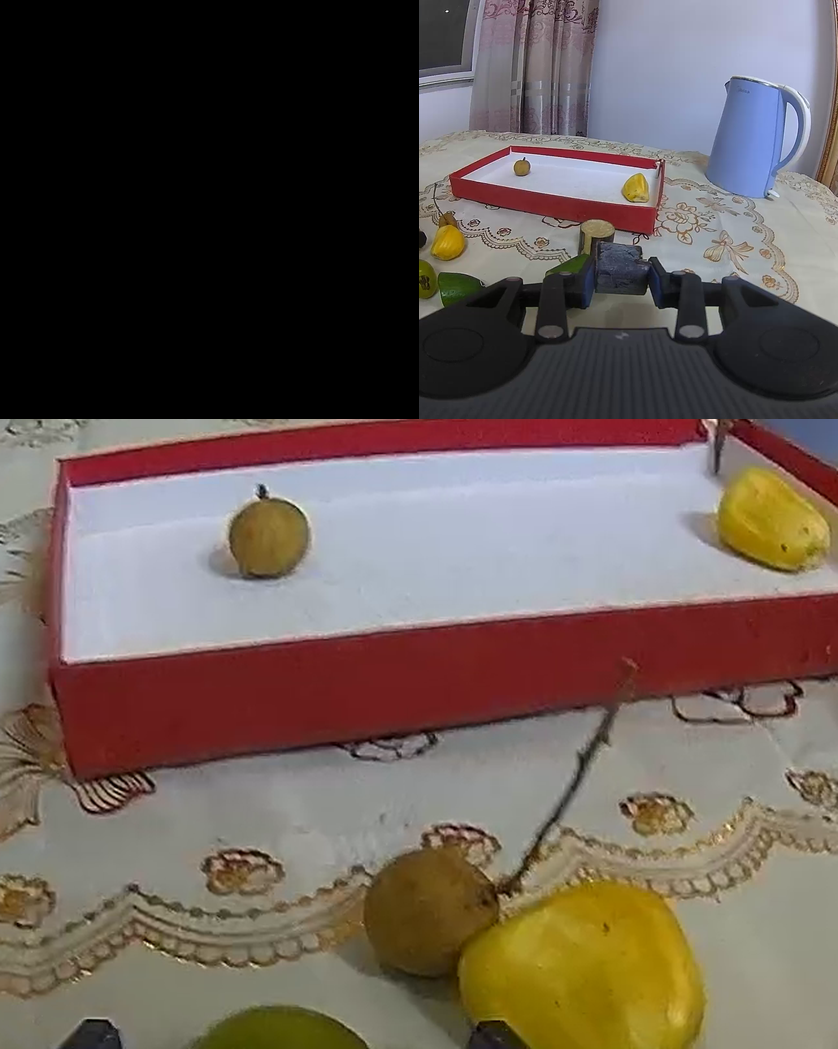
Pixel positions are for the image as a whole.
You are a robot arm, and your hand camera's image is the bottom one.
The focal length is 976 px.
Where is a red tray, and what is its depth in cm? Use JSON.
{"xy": [512, 673], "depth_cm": 25.7}
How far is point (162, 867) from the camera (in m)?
0.23
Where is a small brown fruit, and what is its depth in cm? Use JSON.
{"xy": [268, 537], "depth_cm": 33.0}
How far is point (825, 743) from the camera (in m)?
0.26
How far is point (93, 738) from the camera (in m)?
0.25
